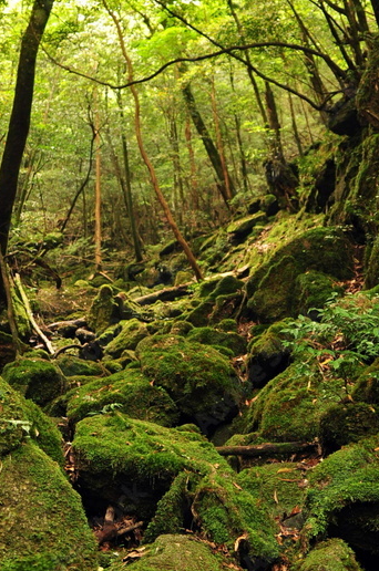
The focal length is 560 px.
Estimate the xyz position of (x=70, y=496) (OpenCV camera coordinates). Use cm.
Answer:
(-67, 115, 334)

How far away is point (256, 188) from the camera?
2436cm

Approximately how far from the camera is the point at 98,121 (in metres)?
21.4

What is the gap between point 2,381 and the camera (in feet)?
12.6

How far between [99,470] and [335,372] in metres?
2.69

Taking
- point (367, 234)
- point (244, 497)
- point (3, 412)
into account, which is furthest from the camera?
point (367, 234)

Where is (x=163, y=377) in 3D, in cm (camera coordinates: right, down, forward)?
(-36, 118, 777)

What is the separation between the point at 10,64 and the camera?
17315 millimetres

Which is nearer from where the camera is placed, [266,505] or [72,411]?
[266,505]

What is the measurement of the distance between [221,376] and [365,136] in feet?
17.8

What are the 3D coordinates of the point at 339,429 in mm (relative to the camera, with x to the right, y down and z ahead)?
(1336, 1247, 5377)

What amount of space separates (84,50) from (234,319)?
14214 millimetres

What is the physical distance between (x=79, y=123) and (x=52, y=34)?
41.4 feet

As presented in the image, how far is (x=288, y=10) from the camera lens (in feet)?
46.2

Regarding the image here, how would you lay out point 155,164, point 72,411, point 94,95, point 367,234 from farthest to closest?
point 155,164 > point 94,95 > point 367,234 > point 72,411

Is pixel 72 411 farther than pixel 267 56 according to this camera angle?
No

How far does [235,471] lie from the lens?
5.82 meters

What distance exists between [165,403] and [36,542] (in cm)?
437

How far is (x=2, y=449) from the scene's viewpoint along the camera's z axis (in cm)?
328

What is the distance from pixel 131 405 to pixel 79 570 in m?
4.17

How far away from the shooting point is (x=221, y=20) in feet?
50.2

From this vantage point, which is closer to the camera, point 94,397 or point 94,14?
point 94,397

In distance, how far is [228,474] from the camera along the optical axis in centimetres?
522
